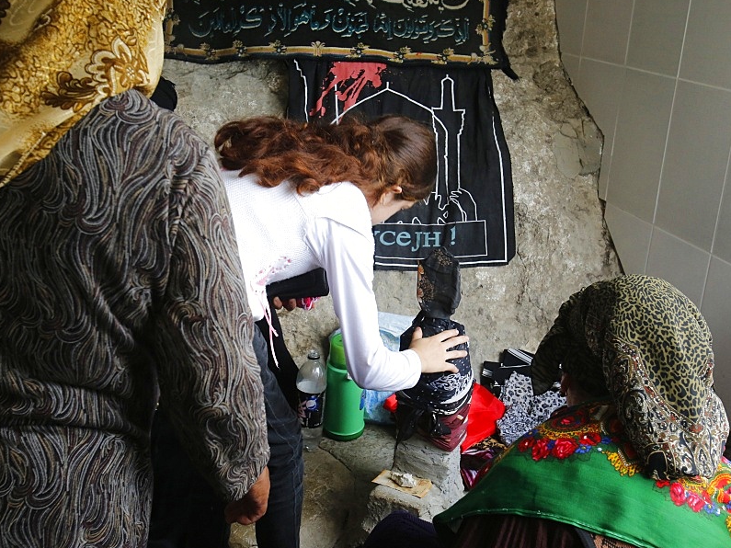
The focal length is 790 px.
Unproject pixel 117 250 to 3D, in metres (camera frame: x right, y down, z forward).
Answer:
(-0.30, -0.03, 0.95)

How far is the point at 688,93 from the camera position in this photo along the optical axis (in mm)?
2424

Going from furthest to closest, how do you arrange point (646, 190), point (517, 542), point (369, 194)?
point (646, 190)
point (369, 194)
point (517, 542)

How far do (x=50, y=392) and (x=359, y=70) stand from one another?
7.51ft

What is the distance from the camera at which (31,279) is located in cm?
95

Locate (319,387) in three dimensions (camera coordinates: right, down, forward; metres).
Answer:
(-0.18, 0.43, 3.01)

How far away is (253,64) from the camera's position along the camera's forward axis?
3073mm

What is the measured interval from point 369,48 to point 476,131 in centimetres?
53

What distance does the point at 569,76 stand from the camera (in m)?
3.11

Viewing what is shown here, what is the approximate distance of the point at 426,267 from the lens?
6.03ft

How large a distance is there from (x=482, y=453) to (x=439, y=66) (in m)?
1.49

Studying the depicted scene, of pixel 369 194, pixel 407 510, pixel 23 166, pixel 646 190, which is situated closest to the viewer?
pixel 23 166

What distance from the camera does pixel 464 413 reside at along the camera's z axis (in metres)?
2.05

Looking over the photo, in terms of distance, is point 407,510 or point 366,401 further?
point 366,401

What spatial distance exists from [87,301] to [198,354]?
153 mm

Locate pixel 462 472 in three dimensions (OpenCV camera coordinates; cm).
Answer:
(32, 66, 263)

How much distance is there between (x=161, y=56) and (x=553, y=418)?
0.85 meters

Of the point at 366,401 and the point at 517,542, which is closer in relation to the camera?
the point at 517,542

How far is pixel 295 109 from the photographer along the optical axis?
3.03 meters

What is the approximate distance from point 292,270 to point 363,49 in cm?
166

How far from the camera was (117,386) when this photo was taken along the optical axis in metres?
1.06

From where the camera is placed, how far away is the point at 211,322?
1.01m

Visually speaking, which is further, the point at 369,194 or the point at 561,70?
the point at 561,70
